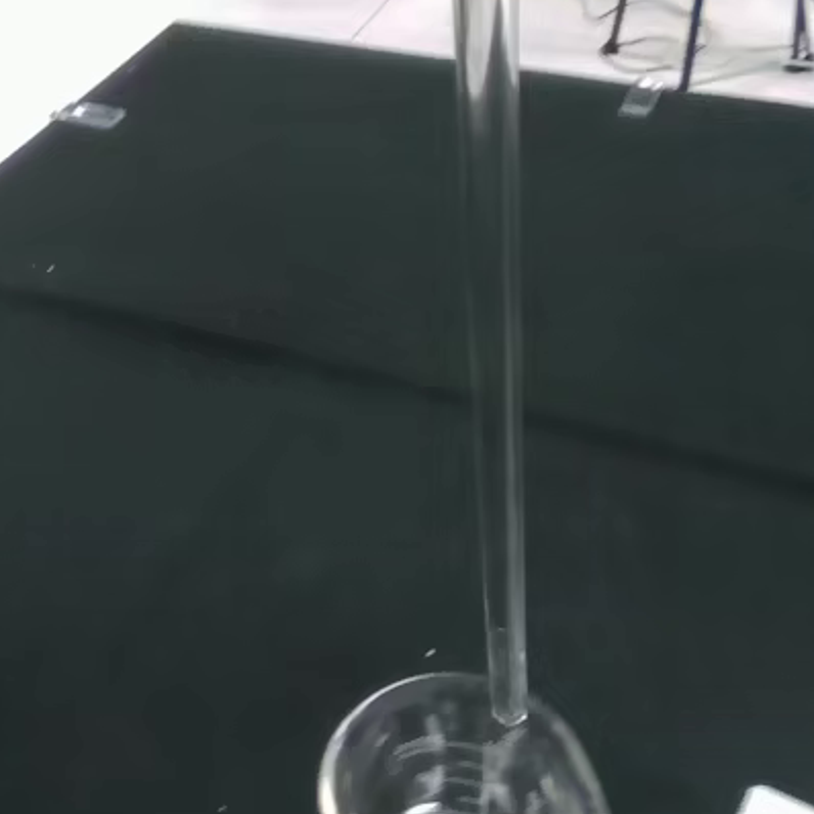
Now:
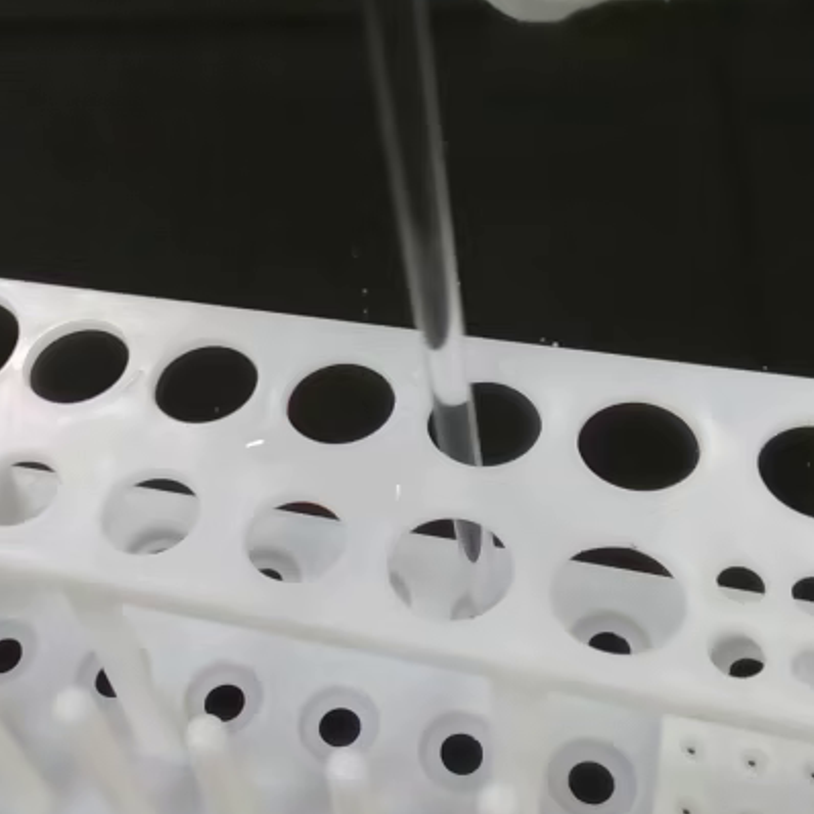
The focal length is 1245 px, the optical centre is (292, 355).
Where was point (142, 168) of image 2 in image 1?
[803, 635]
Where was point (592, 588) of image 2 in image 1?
out of view
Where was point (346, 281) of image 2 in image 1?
out of view
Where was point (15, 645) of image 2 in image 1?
out of view
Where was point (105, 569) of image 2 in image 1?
out of view
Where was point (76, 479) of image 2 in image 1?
out of view
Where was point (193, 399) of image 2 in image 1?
out of view
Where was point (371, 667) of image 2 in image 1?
out of view
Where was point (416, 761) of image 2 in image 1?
out of view
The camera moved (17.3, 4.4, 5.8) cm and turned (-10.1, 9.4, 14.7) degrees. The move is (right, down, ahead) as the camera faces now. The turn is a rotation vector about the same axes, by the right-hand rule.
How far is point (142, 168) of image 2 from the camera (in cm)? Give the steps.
In image 1: (803, 635)
Lens distortion: small
Corrected for the turn = (803, 635) rotated by (10.1, -9.4, -14.7) degrees = (596, 301)
Shift in x = 596 - 142 = 454 px
Pixels from centre = 596 - 292 = 304 px
Depth = (focal length × move right - pixels from centre × move ahead) / shift = (1245 × 17.3 - 304 × 5.8) / 454 = (21538.5 - 1763.2) / 454 = 19775.3 / 454 = 43.6 cm
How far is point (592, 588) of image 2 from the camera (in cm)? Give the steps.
In image 1: out of view, so can't triangulate
Depth ≈ 31.6 cm
